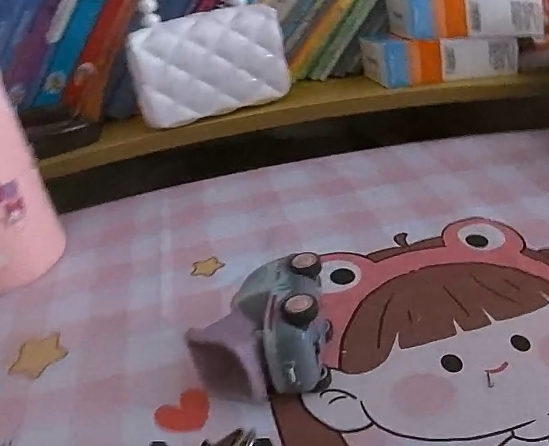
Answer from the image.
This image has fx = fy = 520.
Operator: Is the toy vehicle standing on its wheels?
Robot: No, it is tipped over, with its wheels facing sideways.
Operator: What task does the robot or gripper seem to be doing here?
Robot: Handling a small toy car
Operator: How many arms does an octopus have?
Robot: An octopus has eight arms.
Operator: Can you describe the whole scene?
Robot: A small toy and a lilac object sit on a pink and white checked tablecloth printed with a cartoon face, stars and a heart. Behind them is a wooden shelf holding books, a white quilted bag and some boxes. A pink container stands at the left edge.
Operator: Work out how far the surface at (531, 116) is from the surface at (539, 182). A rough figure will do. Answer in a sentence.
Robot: It's about 15 cm.
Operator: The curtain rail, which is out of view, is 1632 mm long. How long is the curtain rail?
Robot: The curtain rail is 1632 mm long.
